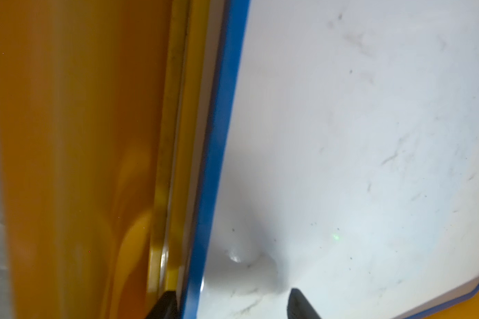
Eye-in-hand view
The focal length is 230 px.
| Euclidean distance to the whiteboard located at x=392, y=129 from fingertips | 3.7 in. |
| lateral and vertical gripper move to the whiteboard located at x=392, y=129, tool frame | Right by 2.6 in / up by 2.3 in. |
